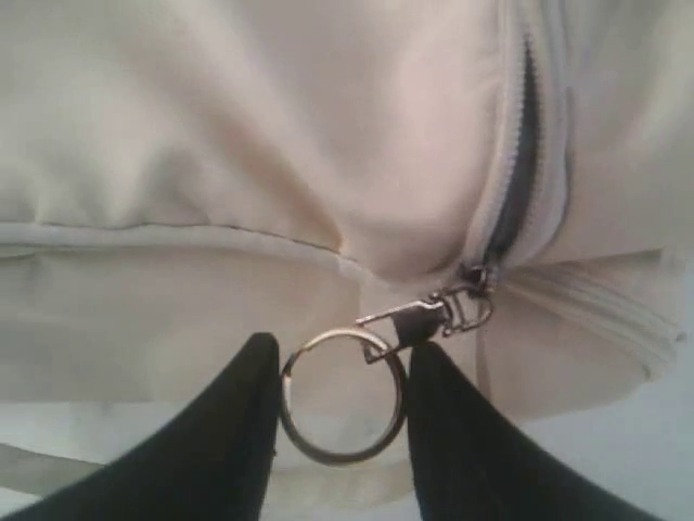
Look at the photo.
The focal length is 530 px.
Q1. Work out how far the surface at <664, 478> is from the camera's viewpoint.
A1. The distance between the lens and the surface at <664, 478> is 24.2 centimetres.

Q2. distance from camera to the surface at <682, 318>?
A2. In camera coordinates, the surface at <682, 318> has a depth of 22.9 centimetres.

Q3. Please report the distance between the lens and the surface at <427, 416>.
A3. The scene depth at the surface at <427, 416> is 9.1 centimetres.

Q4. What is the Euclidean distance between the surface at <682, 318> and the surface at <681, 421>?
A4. Measured in 3D, the distance from the surface at <682, 318> to the surface at <681, 421> is 5.0 centimetres.

